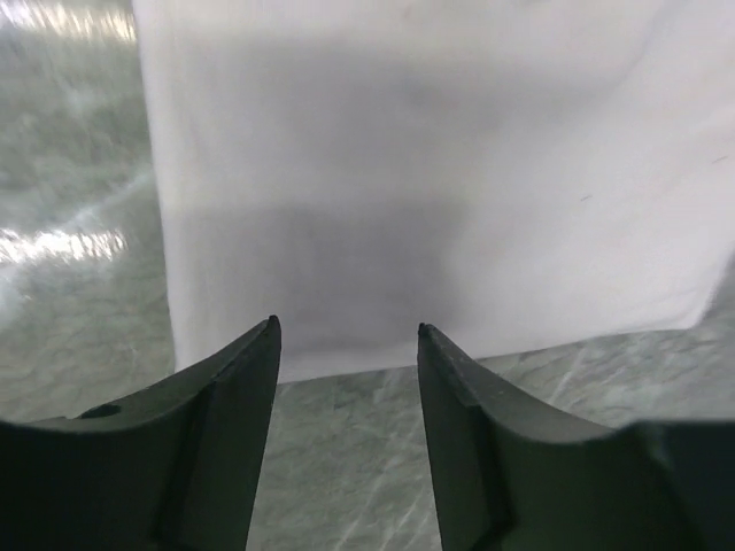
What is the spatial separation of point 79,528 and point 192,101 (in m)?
0.119

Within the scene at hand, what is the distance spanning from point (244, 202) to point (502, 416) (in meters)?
0.112

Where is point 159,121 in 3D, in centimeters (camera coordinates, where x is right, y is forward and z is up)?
(-6.3, 13.6, 4.8)

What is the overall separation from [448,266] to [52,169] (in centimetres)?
14.3

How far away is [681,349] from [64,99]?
0.329 m

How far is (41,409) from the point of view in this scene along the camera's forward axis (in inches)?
6.35

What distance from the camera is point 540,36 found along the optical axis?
16.3 cm

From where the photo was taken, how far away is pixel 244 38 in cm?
13.4

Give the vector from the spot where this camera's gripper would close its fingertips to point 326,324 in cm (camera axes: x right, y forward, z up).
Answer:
(-1.0, 3.2, -0.1)

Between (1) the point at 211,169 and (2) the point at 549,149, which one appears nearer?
(1) the point at 211,169

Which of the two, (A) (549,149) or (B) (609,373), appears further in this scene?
(B) (609,373)

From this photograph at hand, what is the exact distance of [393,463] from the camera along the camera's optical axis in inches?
9.05

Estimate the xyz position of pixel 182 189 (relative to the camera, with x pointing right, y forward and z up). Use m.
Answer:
(-0.060, 0.145, 0.029)

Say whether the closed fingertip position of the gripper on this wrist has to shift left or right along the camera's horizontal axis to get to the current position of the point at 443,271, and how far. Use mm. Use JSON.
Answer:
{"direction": "right", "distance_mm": 39}

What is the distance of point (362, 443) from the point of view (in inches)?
8.58

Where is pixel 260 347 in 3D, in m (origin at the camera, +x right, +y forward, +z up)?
(-0.029, 0.124, -0.019)

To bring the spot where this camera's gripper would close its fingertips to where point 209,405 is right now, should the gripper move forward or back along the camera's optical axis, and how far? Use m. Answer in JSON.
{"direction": "back", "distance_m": 0.063}

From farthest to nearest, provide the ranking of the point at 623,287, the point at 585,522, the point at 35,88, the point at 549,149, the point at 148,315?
1. the point at 623,287
2. the point at 549,149
3. the point at 148,315
4. the point at 35,88
5. the point at 585,522

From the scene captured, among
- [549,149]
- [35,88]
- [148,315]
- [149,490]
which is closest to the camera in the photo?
[149,490]

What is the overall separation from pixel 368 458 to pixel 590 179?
6.56 inches

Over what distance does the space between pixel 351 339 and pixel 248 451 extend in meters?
0.081

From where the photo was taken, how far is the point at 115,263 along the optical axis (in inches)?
5.88

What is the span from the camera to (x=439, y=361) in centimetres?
10.9

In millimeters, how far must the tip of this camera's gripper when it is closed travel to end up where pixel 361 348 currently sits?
45

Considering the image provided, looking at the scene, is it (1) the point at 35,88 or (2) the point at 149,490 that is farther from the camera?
(1) the point at 35,88

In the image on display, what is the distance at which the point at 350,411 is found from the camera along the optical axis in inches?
8.17

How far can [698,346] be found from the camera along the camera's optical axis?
0.905 ft
